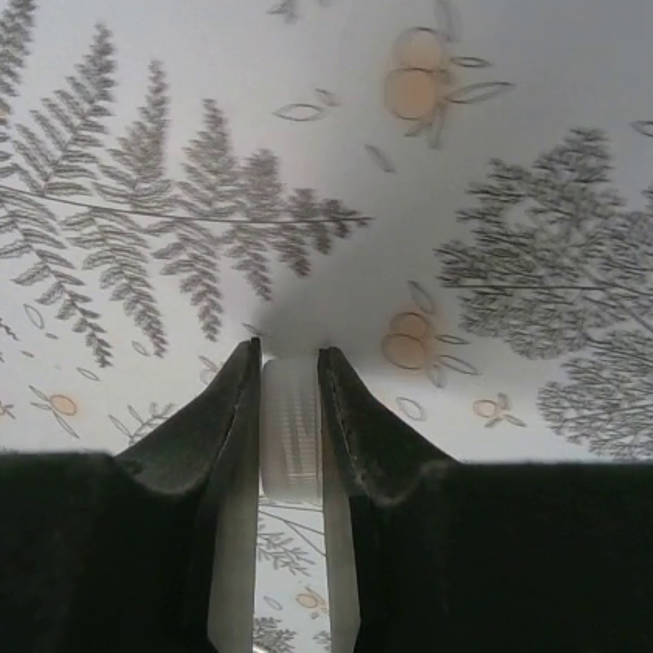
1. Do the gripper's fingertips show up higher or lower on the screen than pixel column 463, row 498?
higher
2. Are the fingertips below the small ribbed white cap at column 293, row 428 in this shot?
no
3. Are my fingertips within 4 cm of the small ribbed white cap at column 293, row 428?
yes
